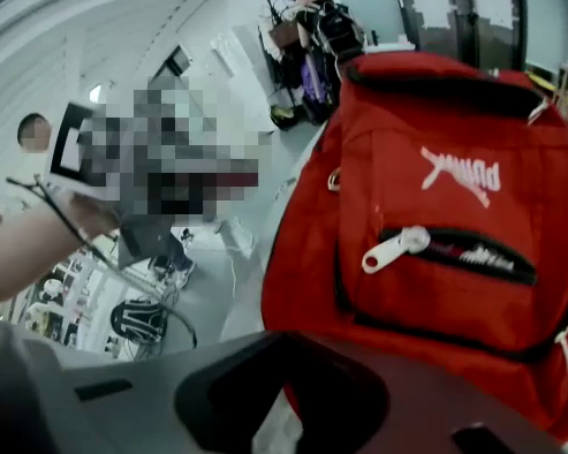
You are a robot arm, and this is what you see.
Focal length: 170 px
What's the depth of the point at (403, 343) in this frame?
Around 8.6 centimeters.

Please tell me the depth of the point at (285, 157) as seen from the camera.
I'd estimate 197.3 centimeters.

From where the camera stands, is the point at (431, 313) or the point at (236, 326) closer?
the point at (431, 313)

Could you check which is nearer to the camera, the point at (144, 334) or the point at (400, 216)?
The point at (400, 216) is closer to the camera.

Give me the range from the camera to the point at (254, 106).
Estimated at 237.7 centimeters.

